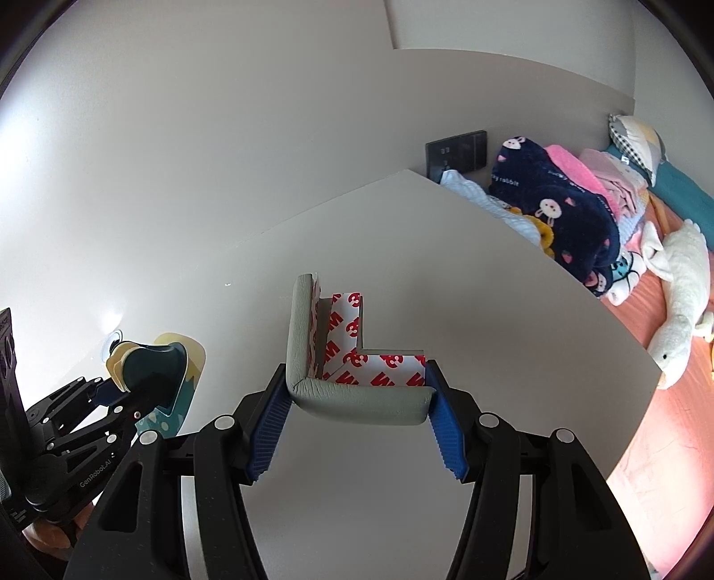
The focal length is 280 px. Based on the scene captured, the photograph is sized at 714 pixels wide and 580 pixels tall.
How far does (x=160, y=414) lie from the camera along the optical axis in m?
0.143

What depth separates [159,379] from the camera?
142 mm

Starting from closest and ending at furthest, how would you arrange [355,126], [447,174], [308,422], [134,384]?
[134,384] < [308,422] < [355,126] < [447,174]

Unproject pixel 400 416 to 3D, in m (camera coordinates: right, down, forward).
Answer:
(0.016, 0.041, 0.091)

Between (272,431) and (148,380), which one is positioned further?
(148,380)

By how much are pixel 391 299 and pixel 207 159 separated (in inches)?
11.12

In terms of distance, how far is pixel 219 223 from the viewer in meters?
0.339

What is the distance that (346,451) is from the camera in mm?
189

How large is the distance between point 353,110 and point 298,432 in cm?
39.8

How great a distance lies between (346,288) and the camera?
288 mm

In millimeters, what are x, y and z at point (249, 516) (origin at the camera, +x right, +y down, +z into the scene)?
(-88, 177, 158)

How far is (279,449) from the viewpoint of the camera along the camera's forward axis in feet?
0.641

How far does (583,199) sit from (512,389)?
1.300ft

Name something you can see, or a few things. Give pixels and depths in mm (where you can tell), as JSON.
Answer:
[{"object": "grey corner guard", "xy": [357, 397], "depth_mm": 92}, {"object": "plush toy", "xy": [683, 304]}, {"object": "navy blanket", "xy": [554, 205], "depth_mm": 363}, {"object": "socket", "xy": [455, 152], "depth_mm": 448}]

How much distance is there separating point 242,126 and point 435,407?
35.3cm

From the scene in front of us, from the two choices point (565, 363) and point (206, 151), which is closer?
point (565, 363)

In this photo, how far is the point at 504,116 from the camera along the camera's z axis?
1.452ft

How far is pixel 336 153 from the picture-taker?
35.8 centimetres
